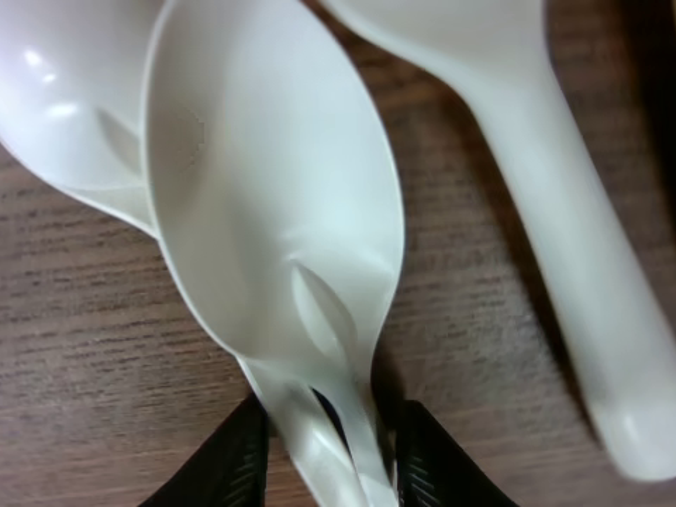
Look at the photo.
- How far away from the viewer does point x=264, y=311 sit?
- roughly 8.2 cm
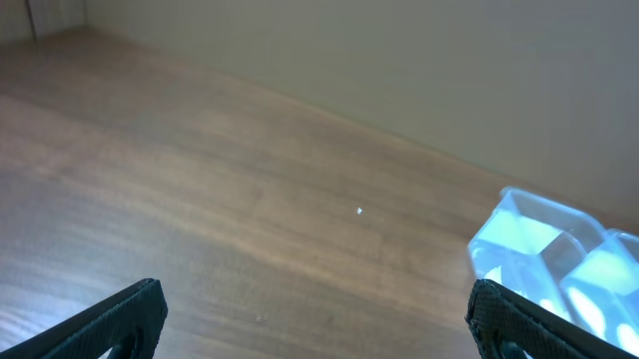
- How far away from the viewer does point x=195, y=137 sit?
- roughly 45.8 cm
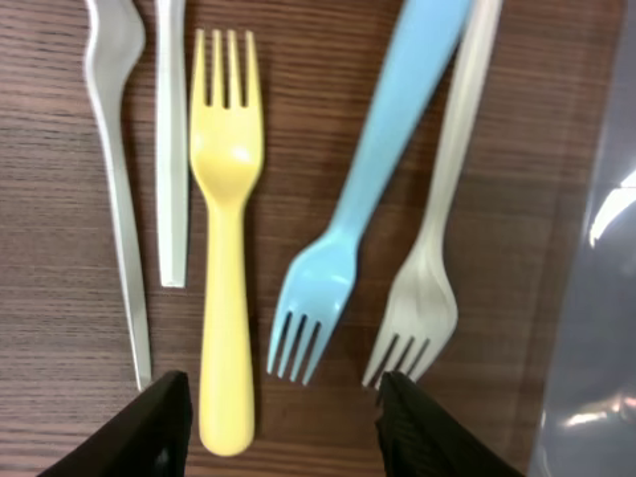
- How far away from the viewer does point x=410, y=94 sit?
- roughly 15.7 cm
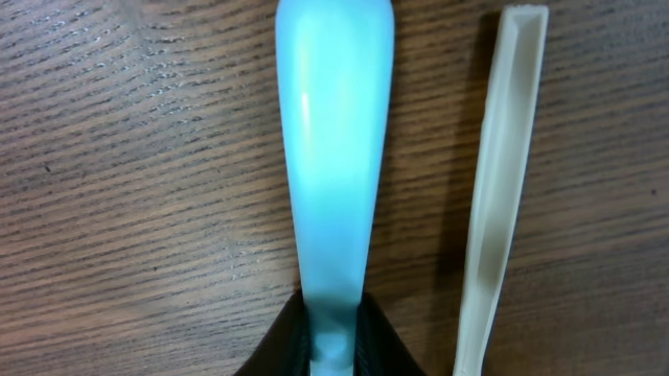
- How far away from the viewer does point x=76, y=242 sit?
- roughly 8.9 cm
